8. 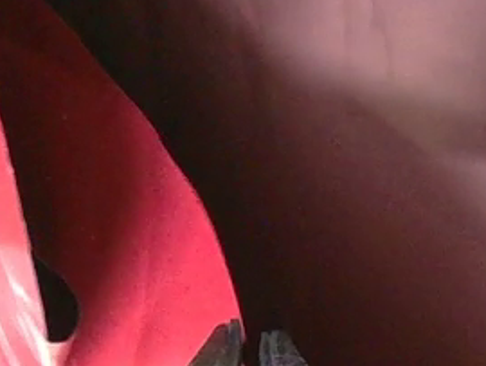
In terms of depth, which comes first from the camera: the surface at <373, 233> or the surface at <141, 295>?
The surface at <373, 233>
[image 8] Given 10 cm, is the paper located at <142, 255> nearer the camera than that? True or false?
False
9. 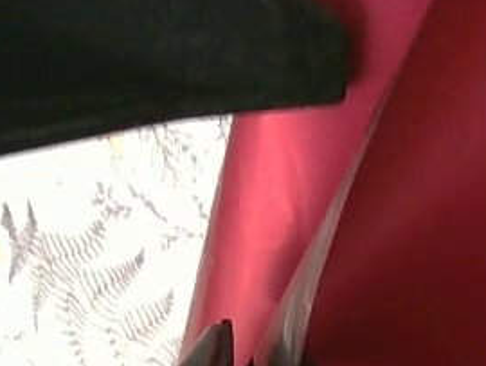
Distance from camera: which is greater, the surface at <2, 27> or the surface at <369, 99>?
The surface at <369, 99>
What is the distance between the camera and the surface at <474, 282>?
16.8 cm
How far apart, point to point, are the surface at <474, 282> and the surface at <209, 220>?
9.2 cm
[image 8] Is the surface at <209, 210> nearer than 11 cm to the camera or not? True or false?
False
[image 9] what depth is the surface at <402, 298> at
17.6 cm
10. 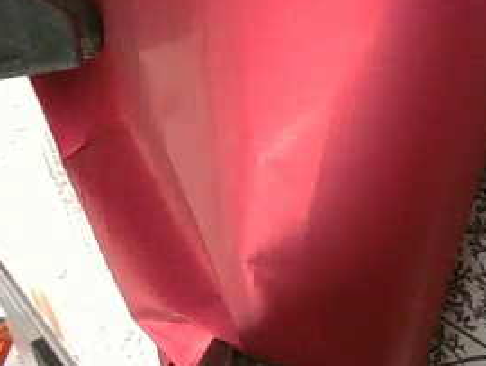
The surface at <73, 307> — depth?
38.5 cm
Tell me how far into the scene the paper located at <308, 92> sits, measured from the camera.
8.9 cm
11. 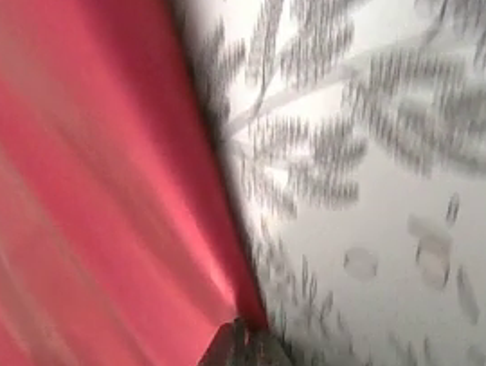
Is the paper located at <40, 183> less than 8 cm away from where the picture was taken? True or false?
False
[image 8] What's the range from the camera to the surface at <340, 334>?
20.3 cm
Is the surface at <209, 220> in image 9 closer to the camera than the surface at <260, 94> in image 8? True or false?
False
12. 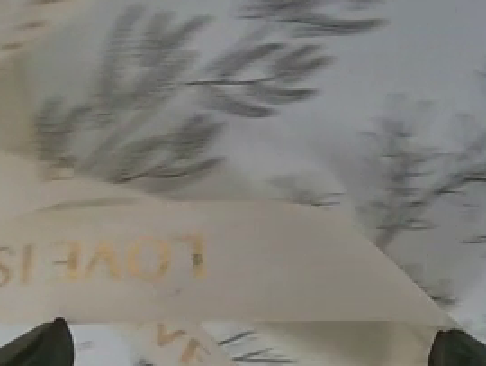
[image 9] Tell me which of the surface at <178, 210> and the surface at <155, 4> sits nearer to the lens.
The surface at <155, 4>
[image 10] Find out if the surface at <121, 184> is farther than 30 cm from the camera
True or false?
False
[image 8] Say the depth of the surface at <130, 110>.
19.8 cm
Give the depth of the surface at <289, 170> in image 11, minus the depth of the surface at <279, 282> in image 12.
-3.5 cm
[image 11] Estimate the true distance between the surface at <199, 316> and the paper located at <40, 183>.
5.8 cm
